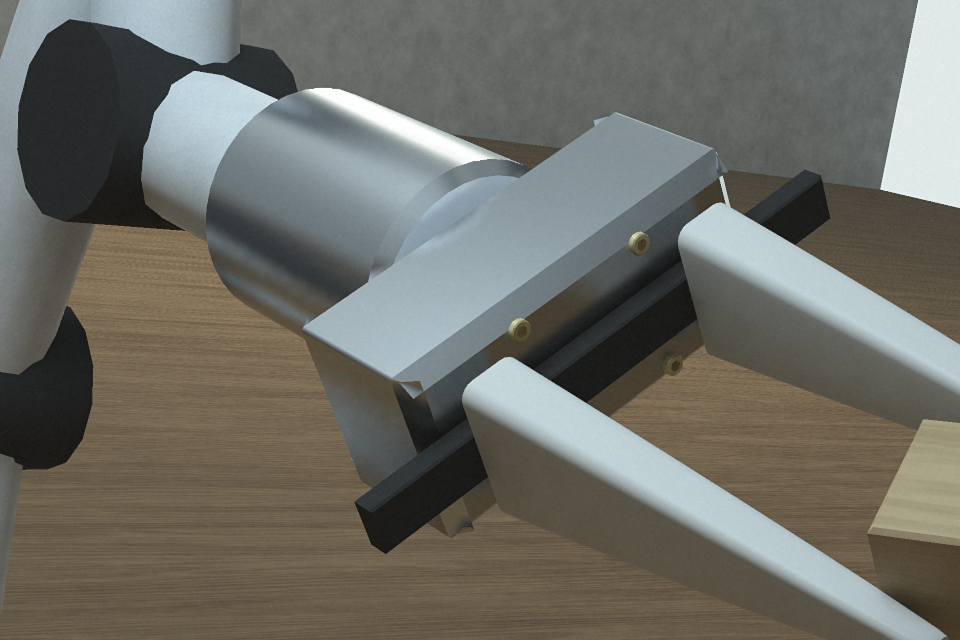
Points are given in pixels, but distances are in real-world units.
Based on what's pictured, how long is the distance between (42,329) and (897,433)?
1449 mm

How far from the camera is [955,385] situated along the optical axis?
411 mm

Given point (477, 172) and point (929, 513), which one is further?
point (477, 172)

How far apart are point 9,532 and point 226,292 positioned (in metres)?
1.474

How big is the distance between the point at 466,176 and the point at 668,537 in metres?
0.111

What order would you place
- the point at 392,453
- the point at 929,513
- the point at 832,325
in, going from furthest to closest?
the point at 392,453, the point at 832,325, the point at 929,513

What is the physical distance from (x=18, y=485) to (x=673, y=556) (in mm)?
324

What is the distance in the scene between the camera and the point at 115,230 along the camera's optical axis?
2.460 m

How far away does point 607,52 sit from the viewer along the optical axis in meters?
5.501

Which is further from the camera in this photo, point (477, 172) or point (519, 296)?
point (477, 172)

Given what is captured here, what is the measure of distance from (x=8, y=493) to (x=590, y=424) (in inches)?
11.91

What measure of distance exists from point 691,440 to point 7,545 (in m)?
1.156

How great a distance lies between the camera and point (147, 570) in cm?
114.5

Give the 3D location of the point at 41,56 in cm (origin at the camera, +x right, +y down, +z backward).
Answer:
(-11.8, -7.1, -59.1)

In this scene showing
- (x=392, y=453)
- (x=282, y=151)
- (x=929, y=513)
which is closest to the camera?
(x=929, y=513)

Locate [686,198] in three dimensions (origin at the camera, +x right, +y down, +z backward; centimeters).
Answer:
(4.4, -2.6, -46.7)

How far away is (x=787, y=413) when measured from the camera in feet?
6.596

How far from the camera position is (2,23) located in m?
4.545

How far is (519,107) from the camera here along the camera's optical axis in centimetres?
537.7

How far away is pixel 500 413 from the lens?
16.91 inches

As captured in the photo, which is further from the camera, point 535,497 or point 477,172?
point 477,172

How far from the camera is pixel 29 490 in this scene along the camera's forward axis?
1.265m

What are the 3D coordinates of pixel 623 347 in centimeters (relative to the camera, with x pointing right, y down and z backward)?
(3.0, 0.6, -46.1)
